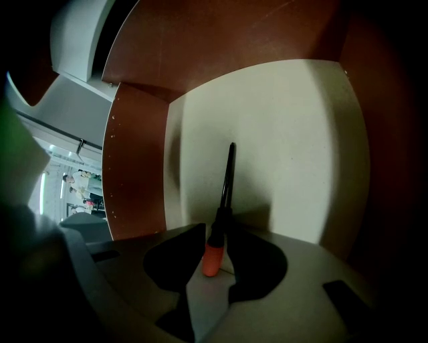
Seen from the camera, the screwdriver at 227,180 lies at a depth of 3.8 in.
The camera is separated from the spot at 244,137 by 3.7 in.
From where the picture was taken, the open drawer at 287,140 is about 2.9 in away.
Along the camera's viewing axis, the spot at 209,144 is 4.5 in out.
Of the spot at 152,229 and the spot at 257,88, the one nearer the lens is the spot at 257,88.
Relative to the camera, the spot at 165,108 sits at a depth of 6.2 in.
